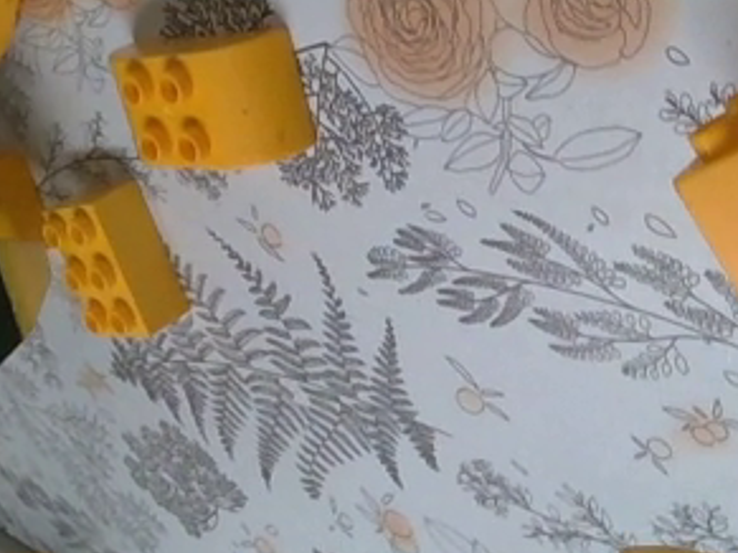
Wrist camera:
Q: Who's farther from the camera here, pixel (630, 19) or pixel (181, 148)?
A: pixel (181, 148)
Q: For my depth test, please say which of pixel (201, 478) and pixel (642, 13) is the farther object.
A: pixel (201, 478)
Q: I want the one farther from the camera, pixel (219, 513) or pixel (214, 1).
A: pixel (219, 513)
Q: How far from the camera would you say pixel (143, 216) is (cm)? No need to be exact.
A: 32 cm
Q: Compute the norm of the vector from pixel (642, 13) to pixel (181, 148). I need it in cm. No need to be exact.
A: 12 cm
